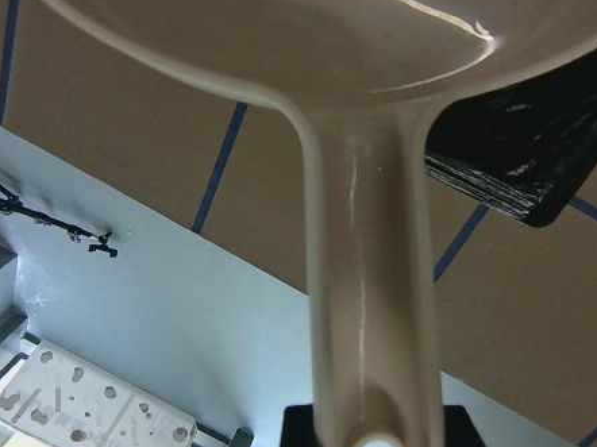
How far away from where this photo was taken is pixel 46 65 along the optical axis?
2.043ft

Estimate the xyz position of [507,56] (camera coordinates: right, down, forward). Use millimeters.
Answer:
(70, -56, 208)

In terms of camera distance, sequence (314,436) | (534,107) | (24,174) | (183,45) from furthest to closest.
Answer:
1. (24,174)
2. (534,107)
3. (183,45)
4. (314,436)

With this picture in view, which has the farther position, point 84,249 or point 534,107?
point 84,249

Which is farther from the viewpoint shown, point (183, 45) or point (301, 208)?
point (301, 208)

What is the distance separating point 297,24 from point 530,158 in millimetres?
262

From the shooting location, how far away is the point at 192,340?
1889 mm

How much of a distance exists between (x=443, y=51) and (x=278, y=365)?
167.4 centimetres

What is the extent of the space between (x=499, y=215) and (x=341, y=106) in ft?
1.417

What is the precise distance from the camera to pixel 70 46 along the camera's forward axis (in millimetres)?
604

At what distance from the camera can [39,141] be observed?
0.672 m

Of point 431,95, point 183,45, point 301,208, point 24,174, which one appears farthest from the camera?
point 24,174

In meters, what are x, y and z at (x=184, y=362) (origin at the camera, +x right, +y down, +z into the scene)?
(-0.351, 0.430, 1.951)

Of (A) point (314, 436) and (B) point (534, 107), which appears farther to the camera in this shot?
(B) point (534, 107)

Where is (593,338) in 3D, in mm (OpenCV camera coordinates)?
(282, 110, 587)

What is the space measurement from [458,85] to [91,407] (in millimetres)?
2140

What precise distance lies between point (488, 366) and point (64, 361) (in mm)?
1819

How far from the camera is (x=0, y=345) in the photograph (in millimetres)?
2064

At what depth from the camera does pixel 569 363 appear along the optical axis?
60.9 cm

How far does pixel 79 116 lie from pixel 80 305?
145.8 centimetres

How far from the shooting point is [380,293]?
0.479 feet

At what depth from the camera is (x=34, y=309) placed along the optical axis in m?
2.069

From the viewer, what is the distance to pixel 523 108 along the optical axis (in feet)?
1.354
